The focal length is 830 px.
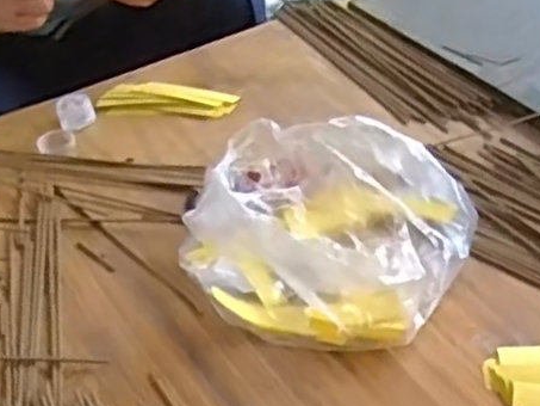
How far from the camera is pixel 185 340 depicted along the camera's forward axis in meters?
0.615

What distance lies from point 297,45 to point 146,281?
15.58 inches

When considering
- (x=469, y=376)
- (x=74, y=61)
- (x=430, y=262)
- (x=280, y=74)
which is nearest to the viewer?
(x=469, y=376)

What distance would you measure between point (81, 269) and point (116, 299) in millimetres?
51

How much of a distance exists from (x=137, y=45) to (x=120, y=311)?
62.2 centimetres

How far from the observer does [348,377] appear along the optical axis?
566 millimetres

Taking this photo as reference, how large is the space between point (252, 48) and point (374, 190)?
0.384 metres

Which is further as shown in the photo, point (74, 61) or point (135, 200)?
point (74, 61)

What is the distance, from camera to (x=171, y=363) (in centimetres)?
59.8

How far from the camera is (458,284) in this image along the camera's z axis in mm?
620

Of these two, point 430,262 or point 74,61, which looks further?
point 74,61

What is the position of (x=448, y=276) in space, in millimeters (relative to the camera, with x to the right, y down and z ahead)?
(133, 55, 607)

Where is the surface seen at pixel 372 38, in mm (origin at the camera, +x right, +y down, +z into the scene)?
(116, -184, 932)

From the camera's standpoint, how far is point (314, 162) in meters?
0.721

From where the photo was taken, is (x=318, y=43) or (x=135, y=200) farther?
(x=318, y=43)

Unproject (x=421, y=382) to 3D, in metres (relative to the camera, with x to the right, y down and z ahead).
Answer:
(0.103, 0.122, 0.554)

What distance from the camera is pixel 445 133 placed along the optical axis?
0.789 m

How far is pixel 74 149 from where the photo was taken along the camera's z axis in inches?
33.32

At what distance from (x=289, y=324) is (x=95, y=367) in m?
0.142

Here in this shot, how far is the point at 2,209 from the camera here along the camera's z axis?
2.537 feet

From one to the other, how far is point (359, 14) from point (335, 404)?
561 mm

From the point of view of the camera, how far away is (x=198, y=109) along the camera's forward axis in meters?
0.869

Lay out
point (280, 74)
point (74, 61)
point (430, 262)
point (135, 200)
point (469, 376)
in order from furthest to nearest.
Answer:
1. point (74, 61)
2. point (280, 74)
3. point (135, 200)
4. point (430, 262)
5. point (469, 376)
